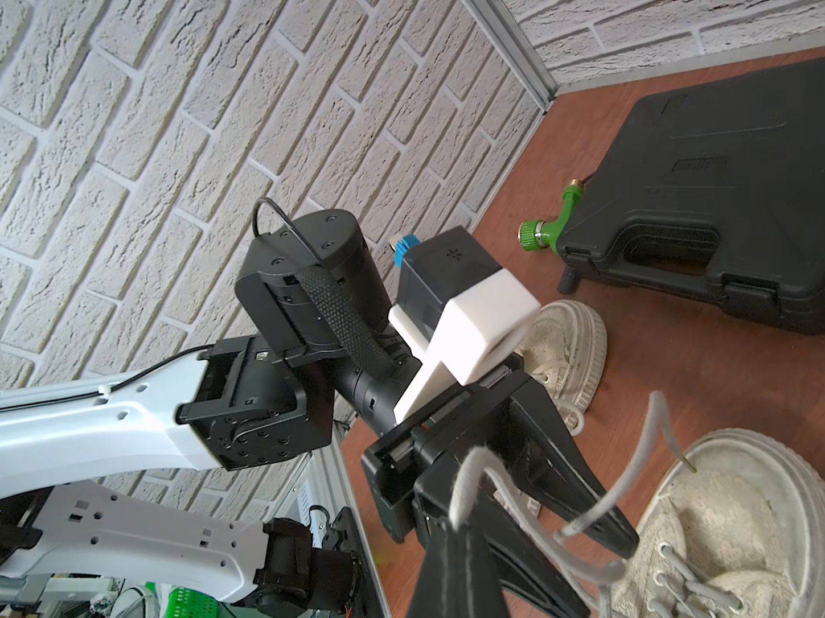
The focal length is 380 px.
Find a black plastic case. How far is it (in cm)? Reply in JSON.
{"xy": [751, 185], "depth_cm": 28.1}
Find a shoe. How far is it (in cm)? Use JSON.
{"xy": [729, 594], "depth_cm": 21.1}
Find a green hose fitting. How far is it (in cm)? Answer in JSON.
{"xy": [539, 234], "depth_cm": 49.9}
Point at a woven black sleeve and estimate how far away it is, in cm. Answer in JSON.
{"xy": [345, 322], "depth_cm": 21.5}
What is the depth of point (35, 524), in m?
0.302
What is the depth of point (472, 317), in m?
0.141
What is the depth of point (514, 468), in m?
0.220
